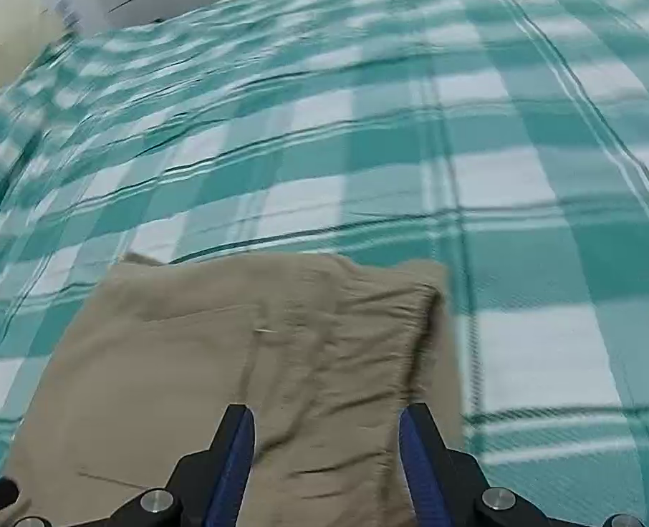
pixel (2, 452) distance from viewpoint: 27.8 centimeters
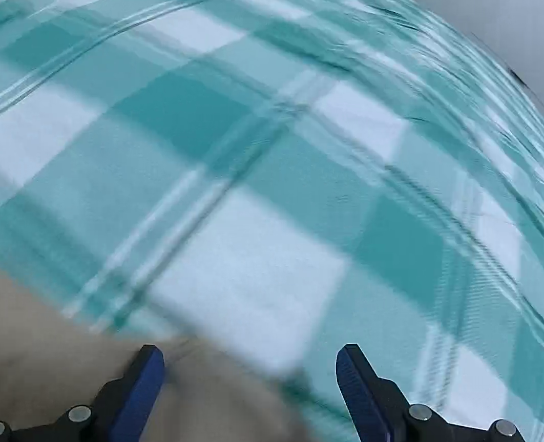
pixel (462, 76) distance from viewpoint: 48.7 centimeters
